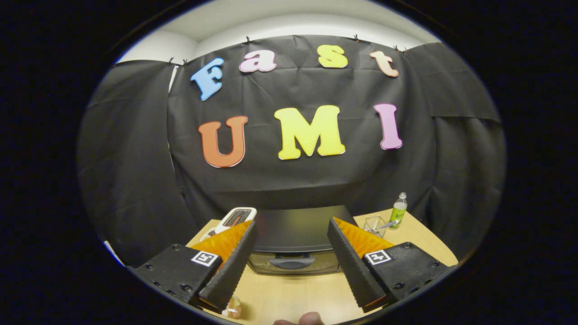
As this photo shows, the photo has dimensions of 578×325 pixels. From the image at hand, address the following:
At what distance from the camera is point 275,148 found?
74.0cm

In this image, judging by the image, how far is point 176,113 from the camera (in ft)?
2.144

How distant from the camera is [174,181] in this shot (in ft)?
2.256

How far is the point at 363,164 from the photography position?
73.3 cm

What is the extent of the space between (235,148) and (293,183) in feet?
1.244

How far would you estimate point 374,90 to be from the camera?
0.693m

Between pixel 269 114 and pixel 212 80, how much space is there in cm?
52.6

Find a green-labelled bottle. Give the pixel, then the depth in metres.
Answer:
(398, 211), 0.459 metres

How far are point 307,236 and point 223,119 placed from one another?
768mm

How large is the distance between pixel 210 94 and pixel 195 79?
0.254 m

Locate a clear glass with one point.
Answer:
(375,225)

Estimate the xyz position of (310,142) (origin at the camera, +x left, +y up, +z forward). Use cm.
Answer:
(-9.1, 13.0, 73.8)

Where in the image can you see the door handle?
[293, 262]

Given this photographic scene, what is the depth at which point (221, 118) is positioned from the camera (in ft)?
2.350

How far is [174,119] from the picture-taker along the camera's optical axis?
25.69 inches

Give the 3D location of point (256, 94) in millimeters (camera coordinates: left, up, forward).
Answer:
(204, 449, 707)

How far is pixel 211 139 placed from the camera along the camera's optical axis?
0.720 metres

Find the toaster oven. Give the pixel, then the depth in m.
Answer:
[295,241], 0.343 m

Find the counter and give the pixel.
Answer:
(293, 295)
